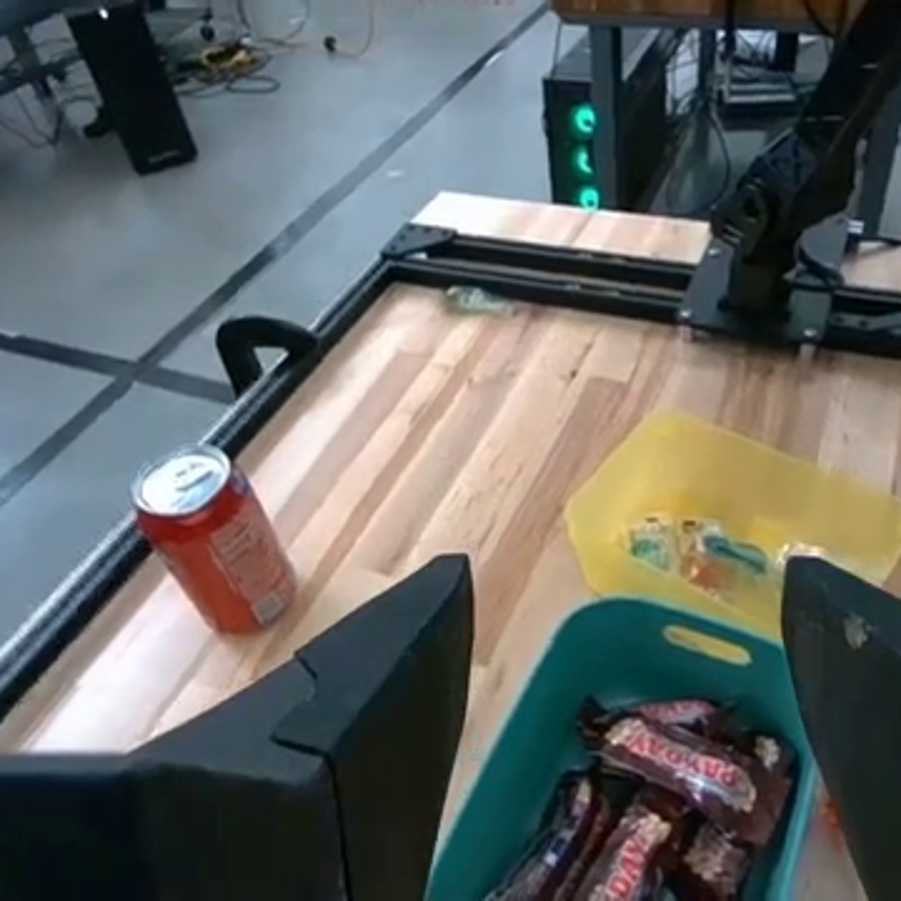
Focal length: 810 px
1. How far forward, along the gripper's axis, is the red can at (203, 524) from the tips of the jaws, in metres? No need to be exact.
In the gripper's forward direction, the gap from the tips to the red can at (203, 524) measures 0.32 metres.
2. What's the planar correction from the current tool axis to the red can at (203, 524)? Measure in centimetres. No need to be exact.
The in-plane displacement from the gripper axis to the red can at (203, 524) amounts to 22 centimetres left and 14 centimetres down.
